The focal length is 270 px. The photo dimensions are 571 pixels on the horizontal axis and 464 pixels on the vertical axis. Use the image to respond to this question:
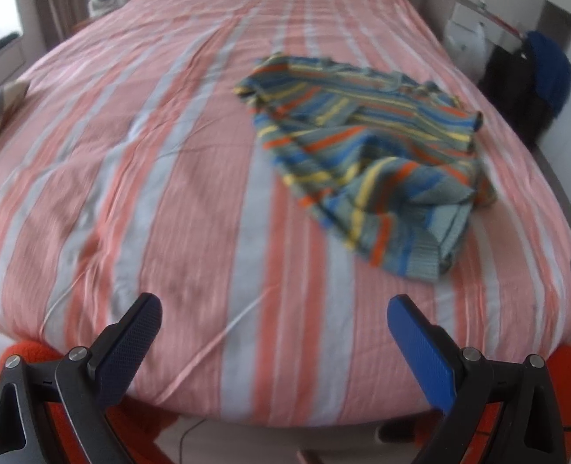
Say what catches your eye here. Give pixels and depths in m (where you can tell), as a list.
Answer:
- small striped garment (368,157)
- pink-and-white striped bed (188,192): 0.257 m

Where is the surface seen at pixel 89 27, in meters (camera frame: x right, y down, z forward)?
(-0.795, -0.825, 0.631)

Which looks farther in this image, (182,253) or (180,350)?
(182,253)

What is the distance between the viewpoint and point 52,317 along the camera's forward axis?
173 mm

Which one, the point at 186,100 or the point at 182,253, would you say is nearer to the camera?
the point at 182,253

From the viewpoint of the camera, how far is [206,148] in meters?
0.290

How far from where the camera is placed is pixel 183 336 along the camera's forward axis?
0.635 ft

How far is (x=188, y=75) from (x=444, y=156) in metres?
0.430

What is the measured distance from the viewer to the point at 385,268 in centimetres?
22.5

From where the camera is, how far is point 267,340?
0.200 metres

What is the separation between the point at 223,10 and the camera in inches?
26.05

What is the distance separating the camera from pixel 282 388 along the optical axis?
0.186 metres

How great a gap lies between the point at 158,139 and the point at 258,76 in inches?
6.55

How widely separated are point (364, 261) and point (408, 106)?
1.053 ft

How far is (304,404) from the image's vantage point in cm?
18.6

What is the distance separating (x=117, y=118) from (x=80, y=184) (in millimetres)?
128

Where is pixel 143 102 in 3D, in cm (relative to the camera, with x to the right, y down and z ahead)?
(-21.4, -19.5, 33.5)

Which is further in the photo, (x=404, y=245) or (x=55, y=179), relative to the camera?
(x=55, y=179)
